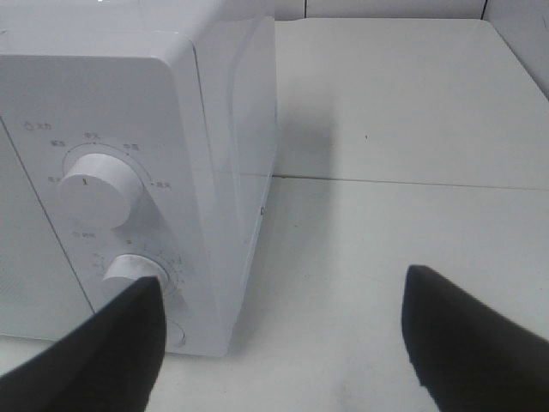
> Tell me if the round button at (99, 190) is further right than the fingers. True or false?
False.
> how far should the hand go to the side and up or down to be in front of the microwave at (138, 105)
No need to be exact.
Left by 6 centimeters; up by 4 centimeters.
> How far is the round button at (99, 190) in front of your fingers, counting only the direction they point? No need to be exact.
~10 centimeters.
